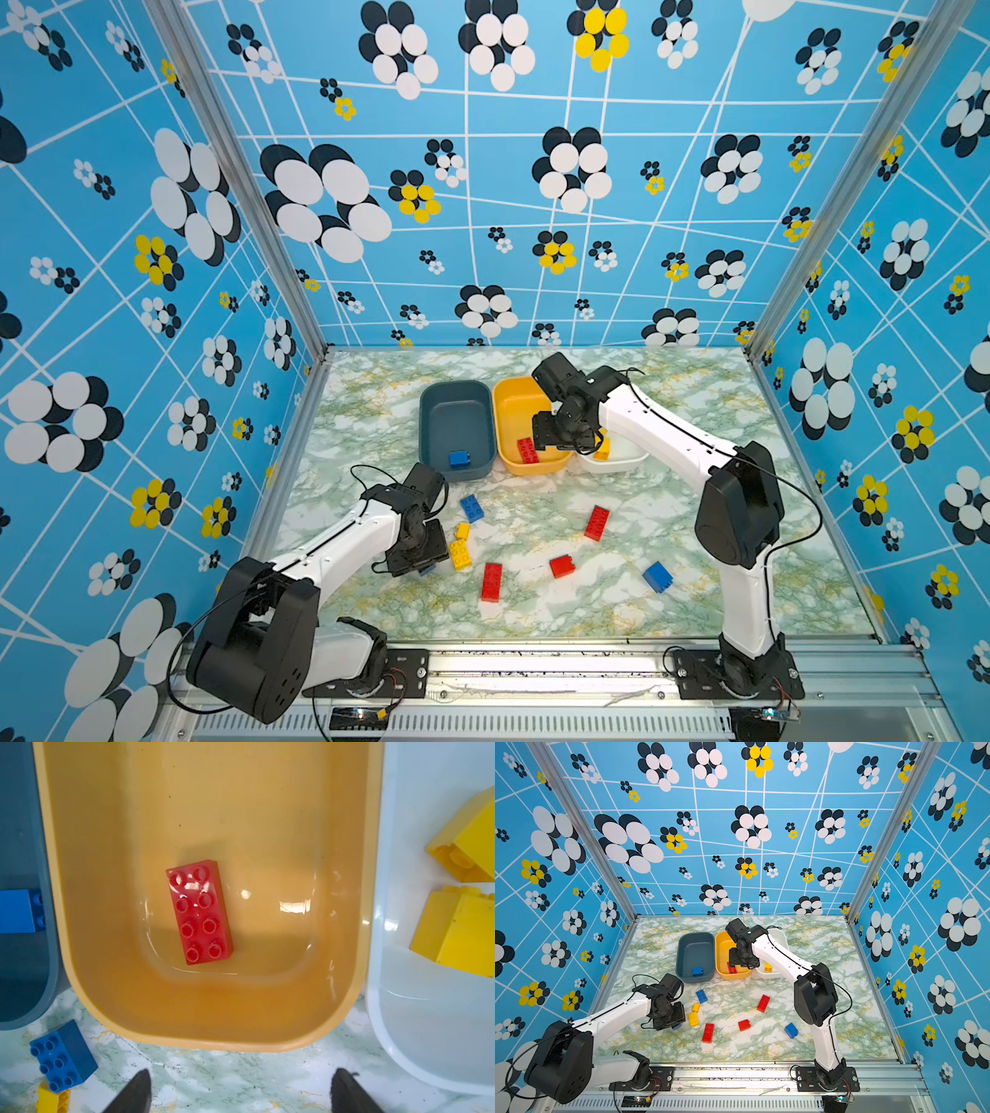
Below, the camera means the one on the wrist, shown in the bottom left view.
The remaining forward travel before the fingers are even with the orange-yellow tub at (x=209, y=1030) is 0.052 m.
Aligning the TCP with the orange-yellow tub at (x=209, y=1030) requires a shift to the left.
